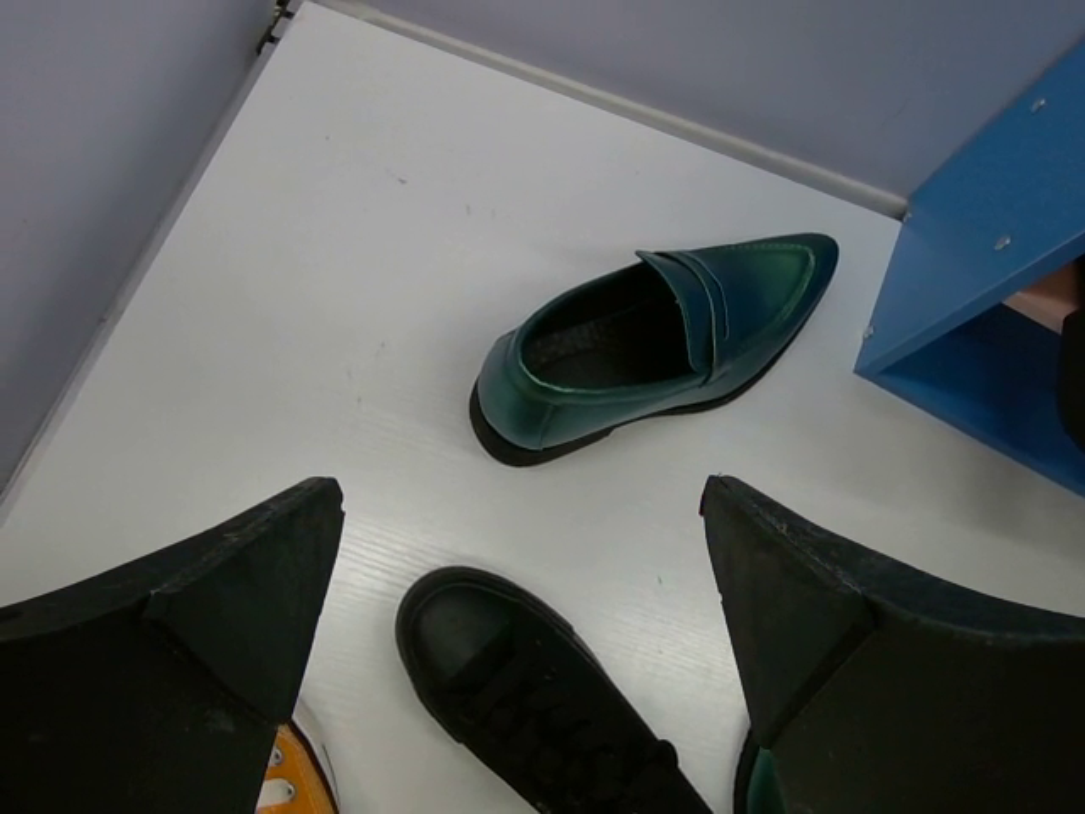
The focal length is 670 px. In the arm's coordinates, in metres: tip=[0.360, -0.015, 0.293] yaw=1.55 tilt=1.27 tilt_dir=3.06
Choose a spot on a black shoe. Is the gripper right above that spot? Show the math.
Black shoe: at (502, 670)
Where the gripper would land: (458, 601)
Gap right in the picture ≈ 0.025 m
Gap up in the picture ≈ -0.035 m
Picture right, in the arm's axes = (cos(yaw), sin(yaw)) = (cos(1.55), sin(1.55)) = (0.021, 1.000)
Picture up, in the arm's axes = (-sin(yaw), cos(yaw)) = (-1.000, 0.021)
Move = gap right × picture right + gap up × picture up = 0.025 × (0.021, 1.000) + (-0.035) × (-1.000, 0.021) = (0.036, 0.024) m
Target = tip + move = (0.360, -0.015) + (0.036, 0.024) = (0.396, 0.009) m
Distance to move = √(0.036² + 0.024²) = 0.043 m
Lined up (within 0.02 m)? 0.043 ≥ 0.02, so no
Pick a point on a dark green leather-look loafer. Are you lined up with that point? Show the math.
Dark green leather-look loafer: at (672, 334)
Where the gripper would land: (458, 601)
Gap right in the picture ≈ 0.129 m
Gap up in the picture ≈ 0.166 m
Picture right, in the arm's axes = (cos(yaw), sin(yaw)) = (cos(1.55), sin(1.55)) = (0.021, 1.000)
Picture up, in the arm's axes = (-sin(yaw), cos(yaw)) = (-1.000, 0.021)
Move = gap right × picture right + gap up × picture up = 0.129 × (0.021, 1.000) + 0.166 × (-1.000, 0.021) = (-0.163, 0.132) m
Target = tip + move = (0.360, -0.015) + (-0.163, 0.132) = (0.197, 0.117) m
Distance to move = √((-0.163)² + 0.132²) = 0.210 m
Lined up (within 0.02 m)? 0.210 ≥ 0.02, so no
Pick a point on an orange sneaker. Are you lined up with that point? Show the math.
Orange sneaker: at (299, 780)
Where the gripper would land: (458, 601)
Gap right in the picture ≈ -0.075 m
Gap up in the picture ≈ -0.088 m
Picture right, in the arm's axes = (cos(yaw), sin(yaw)) = (cos(1.55), sin(1.55)) = (0.021, 1.000)
Picture up, in the arm's axes = (-sin(yaw), cos(yaw)) = (-1.000, 0.021)
Move = gap right × picture right + gap up × picture up = -0.075 × (0.021, 1.000) + (-0.088) × (-1.000, 0.021) = (0.086, -0.077) m
Target = tip + move = (0.360, -0.015) + (0.086, -0.077) = (0.446, -0.092) m
Distance to move = √(0.086² + (-0.077)²) = 0.115 m
Lined up (within 0.02 m)? 0.115 ≥ 0.02, so no
